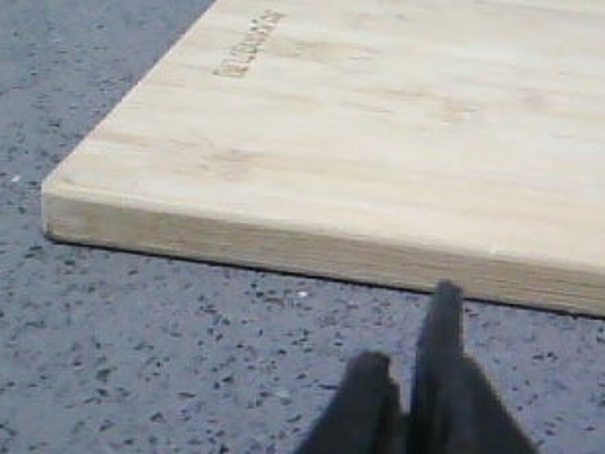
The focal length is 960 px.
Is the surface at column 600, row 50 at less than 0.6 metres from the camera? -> yes
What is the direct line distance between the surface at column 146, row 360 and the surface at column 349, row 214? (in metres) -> Approximately 0.06 metres.
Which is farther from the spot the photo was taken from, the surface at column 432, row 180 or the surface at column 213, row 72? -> The more distant is the surface at column 213, row 72.
